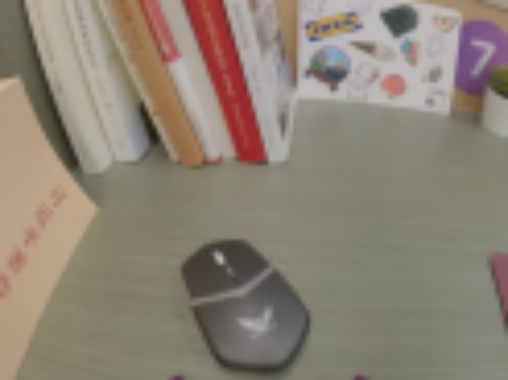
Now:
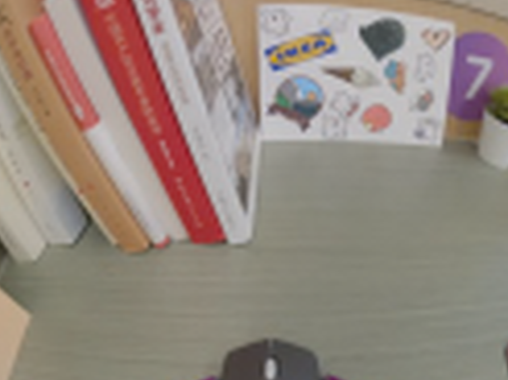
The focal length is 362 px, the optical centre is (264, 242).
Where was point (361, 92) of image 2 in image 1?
[381, 64]
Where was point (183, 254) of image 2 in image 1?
[231, 170]
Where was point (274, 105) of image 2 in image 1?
[309, 69]
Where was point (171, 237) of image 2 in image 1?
[223, 155]
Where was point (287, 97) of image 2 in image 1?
[320, 63]
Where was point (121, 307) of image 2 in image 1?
[179, 203]
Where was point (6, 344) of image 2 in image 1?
[74, 227]
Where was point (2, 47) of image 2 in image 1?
out of view
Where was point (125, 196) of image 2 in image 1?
[191, 117]
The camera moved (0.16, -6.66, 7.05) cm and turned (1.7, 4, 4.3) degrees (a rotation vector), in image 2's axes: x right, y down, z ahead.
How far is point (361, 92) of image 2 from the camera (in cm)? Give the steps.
In image 1: (381, 64)
Lens distortion: too large to triangulate
Depth ≈ 35.2 cm
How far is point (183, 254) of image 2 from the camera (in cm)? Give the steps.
In image 1: (231, 170)
Lens distortion: small
Corrected for the turn = (231, 170) rotated by (-1.7, -4, -4.3) degrees = (201, 184)
Disparity in y = 184 − 254 = -70 px
Pixels from centre = 184 − 242 = -58 px
Depth = (focal length × move down − pixels from centre × move ahead) ÷ disparity = (362 × (-6.66) − (-58) × 7.05) ÷ (-70) = (-2410.92 − (-408.9)) ÷ (-70) = -2002.02 ÷ (-70) = 28.6 cm
